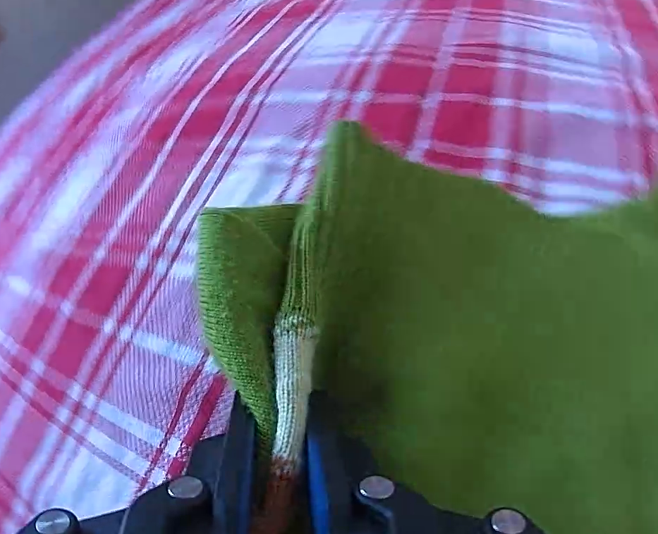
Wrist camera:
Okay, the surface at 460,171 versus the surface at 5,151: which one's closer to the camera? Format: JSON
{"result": "surface at 460,171"}

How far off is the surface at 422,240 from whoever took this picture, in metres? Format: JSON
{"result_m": 0.148}

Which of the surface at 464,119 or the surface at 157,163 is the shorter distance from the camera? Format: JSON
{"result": "surface at 464,119"}

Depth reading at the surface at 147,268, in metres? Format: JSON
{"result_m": 0.210}

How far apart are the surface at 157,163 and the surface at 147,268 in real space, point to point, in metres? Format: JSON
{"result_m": 0.090}

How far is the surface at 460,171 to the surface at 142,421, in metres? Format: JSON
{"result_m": 0.176}

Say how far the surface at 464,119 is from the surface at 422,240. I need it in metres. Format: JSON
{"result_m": 0.096}

